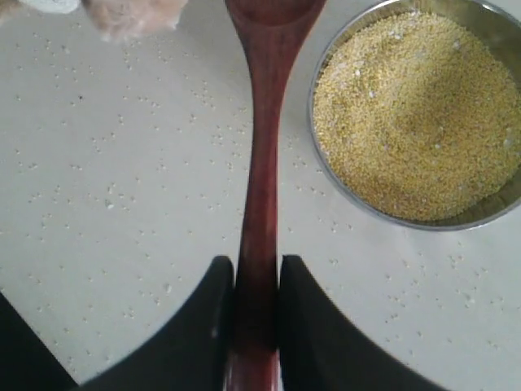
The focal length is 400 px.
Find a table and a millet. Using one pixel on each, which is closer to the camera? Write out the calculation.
Table: pixel (107, 204), depth ≈ 29.4 cm
Millet: pixel (415, 122), depth ≈ 25.6 cm
Compare the depths: 25.6 < 29.4
Closer: millet
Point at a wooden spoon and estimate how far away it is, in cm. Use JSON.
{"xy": [262, 147], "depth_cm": 11.3}
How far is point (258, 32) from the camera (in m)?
0.13
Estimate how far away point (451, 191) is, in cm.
23.7
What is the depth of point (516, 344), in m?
0.27
